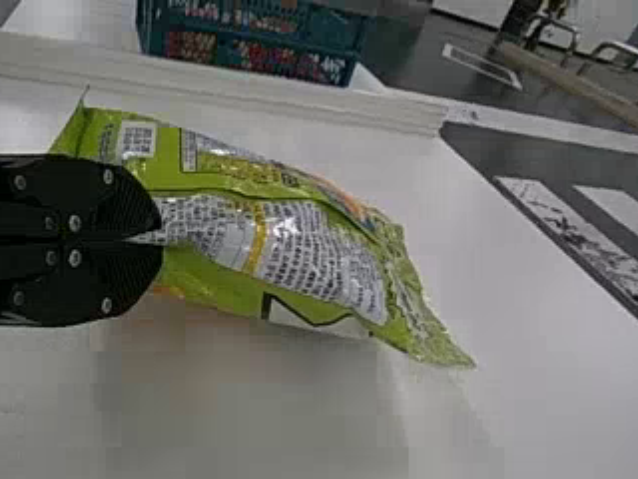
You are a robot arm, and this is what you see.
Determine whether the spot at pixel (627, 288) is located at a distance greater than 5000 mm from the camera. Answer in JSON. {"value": false}
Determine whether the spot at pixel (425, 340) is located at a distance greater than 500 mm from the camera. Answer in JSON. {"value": false}
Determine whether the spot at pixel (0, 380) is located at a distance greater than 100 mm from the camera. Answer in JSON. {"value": true}
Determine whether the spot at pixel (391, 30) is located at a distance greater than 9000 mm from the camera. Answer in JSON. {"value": false}
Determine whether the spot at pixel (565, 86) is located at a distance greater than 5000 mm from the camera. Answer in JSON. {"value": true}
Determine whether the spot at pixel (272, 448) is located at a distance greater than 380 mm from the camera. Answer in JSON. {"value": false}
